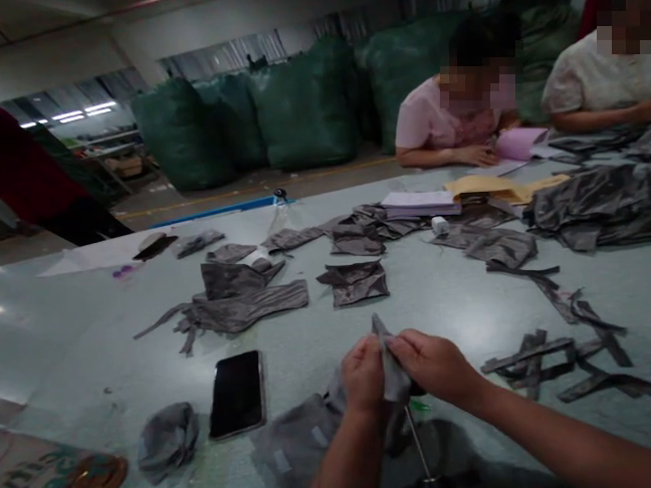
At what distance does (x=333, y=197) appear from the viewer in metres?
1.26

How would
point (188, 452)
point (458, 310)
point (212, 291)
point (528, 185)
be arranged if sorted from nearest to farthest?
point (188, 452) → point (458, 310) → point (212, 291) → point (528, 185)

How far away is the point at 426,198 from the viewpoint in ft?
2.73

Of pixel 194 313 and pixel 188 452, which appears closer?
pixel 188 452

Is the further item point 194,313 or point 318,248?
point 318,248

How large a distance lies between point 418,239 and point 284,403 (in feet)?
1.78

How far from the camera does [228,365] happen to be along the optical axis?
505 mm

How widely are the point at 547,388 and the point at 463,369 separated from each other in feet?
0.61

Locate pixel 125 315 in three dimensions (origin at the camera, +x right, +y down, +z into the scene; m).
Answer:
(-0.467, 0.230, 0.770)

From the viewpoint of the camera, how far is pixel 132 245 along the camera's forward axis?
50.32 inches

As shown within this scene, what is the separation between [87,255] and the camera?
1332 millimetres

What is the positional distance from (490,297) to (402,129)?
3.253 feet

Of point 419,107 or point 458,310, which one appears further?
point 419,107

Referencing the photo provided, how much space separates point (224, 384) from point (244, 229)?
2.441ft

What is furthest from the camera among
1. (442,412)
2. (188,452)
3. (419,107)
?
(419,107)

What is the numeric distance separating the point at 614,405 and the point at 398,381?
269 mm

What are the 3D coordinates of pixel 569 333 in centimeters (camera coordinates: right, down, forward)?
(35.1, 16.8, 38.5)

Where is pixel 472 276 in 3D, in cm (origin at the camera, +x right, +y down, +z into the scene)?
(28.3, 8.2, 55.8)

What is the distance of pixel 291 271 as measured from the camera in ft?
2.50

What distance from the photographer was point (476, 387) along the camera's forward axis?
0.787 feet

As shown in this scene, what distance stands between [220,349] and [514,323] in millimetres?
516

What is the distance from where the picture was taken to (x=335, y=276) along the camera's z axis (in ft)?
2.11

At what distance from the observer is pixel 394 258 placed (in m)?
0.69
